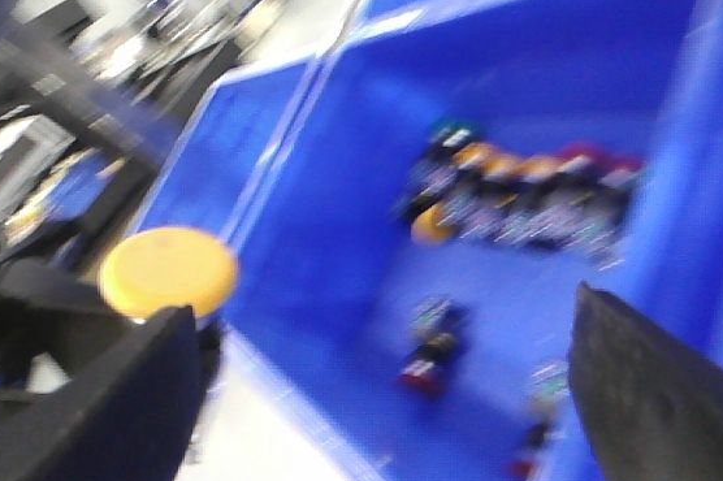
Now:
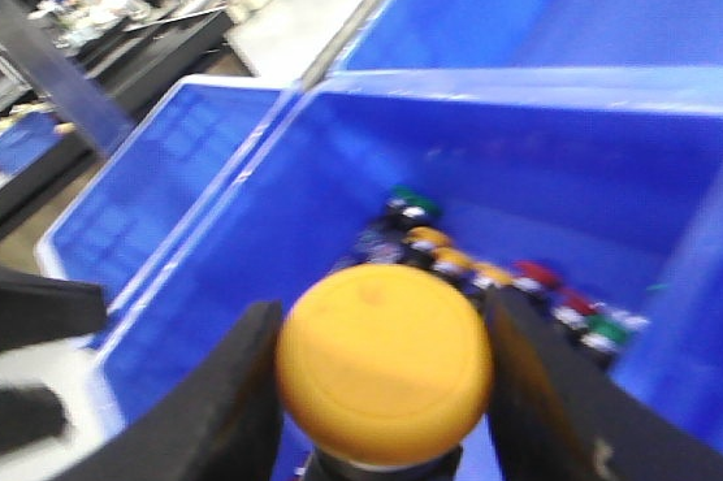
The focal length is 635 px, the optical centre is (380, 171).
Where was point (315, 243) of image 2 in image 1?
[371, 185]
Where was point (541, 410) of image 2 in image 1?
on the gripper
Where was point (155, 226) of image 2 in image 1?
[219, 221]
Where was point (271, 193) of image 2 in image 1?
[324, 144]
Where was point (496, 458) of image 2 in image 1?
on the gripper
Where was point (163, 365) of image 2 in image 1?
[260, 311]
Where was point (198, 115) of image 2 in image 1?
[238, 111]
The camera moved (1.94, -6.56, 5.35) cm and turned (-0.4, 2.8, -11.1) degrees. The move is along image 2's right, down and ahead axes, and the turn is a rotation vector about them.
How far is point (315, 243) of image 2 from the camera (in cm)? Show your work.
In image 1: (371, 185)
Lens distortion: small
Corrected for the turn = (371, 185) rotated by (0.4, -2.8, 11.1) degrees = (338, 176)
Shift in y = 176 - 243 = -67 px
Pixels from centre = 176 - 171 = 5 px
Depth = (focal length * move down - pixels from centre * move ahead) / shift = (635 * (-6.56) - 5 * 5.35) / (-67) = (-4165.6 - 26.75) / (-67) = -4192.35 / (-67) = 62.6 cm
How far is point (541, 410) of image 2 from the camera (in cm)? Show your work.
In image 1: it moves with the camera, so can't triangulate
Depth by eye: about 7.7 cm
